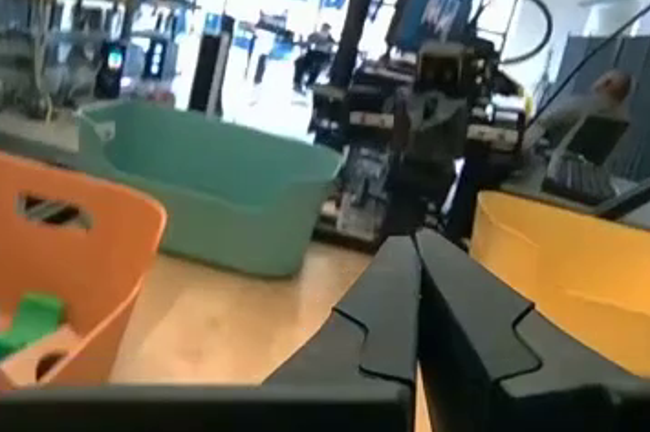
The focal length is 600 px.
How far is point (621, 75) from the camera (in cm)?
375.7
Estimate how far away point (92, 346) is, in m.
0.324
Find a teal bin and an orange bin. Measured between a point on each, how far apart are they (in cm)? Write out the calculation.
Teal bin: pixel (237, 180), depth ≈ 75.0 cm
Orange bin: pixel (628, 290), depth ≈ 73.2 cm
Gap in the image plane ≈ 50.6 cm
Depth gap = 75.0 - 73.2 = 1.8 cm
Total distance = √(gap in the image plane² + depth gap²) = √(50.6² + 1.8²) = 50.6 cm
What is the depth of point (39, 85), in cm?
441.4
